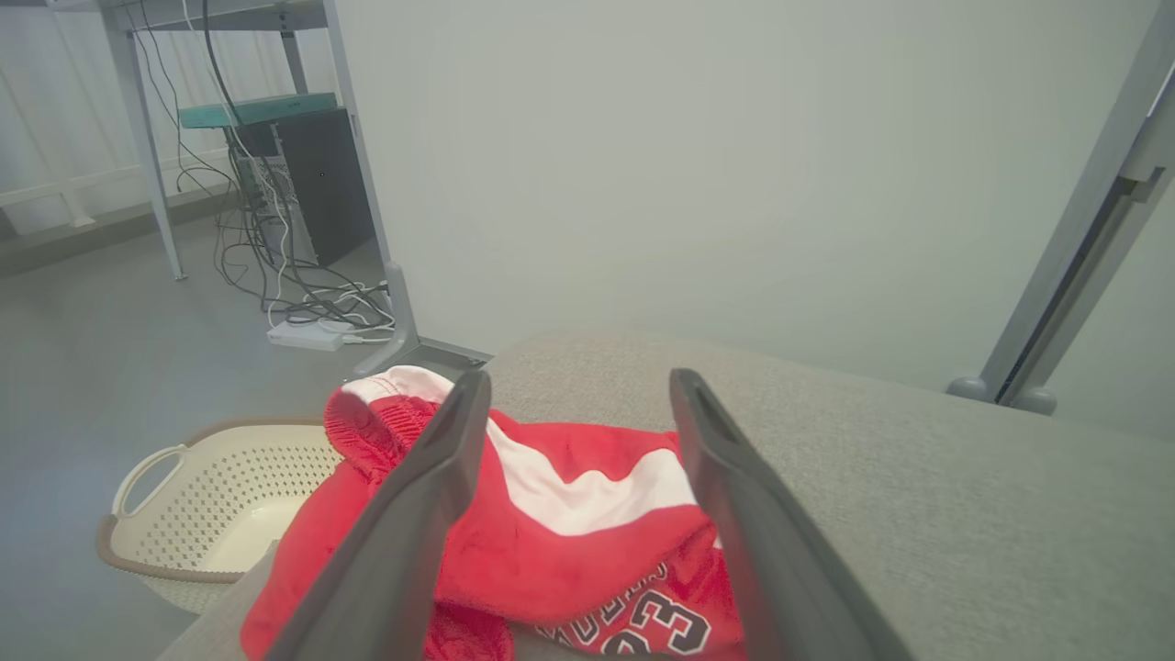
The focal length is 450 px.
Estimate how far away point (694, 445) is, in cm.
8.6
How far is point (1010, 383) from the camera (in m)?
0.549
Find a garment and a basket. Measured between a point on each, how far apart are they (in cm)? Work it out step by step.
Garment: pixel (568, 532), depth ~ 20.3 cm
Basket: pixel (193, 497), depth ~ 59.9 cm
Gap across the image ~ 54.7 cm
Depth gap = 59.9 - 20.3 = 39.6 cm
Straight-line distance = sqrt(gap across the image**2 + depth gap**2) = sqrt(54.7**2 + 39.6**2) = 67.5 cm
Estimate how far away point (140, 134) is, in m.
1.191
